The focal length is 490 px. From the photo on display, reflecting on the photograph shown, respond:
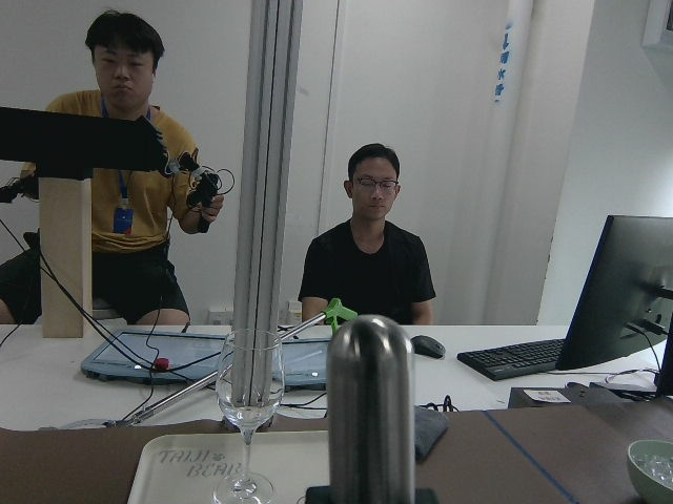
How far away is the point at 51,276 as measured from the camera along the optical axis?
3.931 feet

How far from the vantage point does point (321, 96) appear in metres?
2.54

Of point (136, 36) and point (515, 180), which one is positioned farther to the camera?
point (515, 180)

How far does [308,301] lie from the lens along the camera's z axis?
1.67 m

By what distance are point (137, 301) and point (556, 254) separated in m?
1.82

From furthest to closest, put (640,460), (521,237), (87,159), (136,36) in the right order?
(521,237) → (136,36) → (87,159) → (640,460)

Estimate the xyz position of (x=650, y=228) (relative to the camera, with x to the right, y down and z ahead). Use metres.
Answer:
(0.619, -0.052, 0.963)

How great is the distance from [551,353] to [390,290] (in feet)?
1.87

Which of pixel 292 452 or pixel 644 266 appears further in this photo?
pixel 644 266

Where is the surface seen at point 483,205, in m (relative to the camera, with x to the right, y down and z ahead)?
(0.778, -0.264, 2.605)

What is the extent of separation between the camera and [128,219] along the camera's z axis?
5.487ft

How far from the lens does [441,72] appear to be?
105.15 inches

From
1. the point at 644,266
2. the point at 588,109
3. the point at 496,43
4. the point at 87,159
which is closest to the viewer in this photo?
the point at 644,266

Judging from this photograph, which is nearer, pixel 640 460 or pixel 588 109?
pixel 640 460

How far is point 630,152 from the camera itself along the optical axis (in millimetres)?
2271

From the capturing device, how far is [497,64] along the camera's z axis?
100.49 inches

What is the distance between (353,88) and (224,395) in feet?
7.56

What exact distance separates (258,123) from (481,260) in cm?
219.9

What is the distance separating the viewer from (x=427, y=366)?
1.25 m

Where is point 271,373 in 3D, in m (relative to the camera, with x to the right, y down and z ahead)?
(-0.071, 0.129, 0.531)

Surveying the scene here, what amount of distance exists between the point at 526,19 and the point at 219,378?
8.087ft

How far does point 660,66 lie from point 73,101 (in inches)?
96.61

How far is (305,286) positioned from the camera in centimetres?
174.1
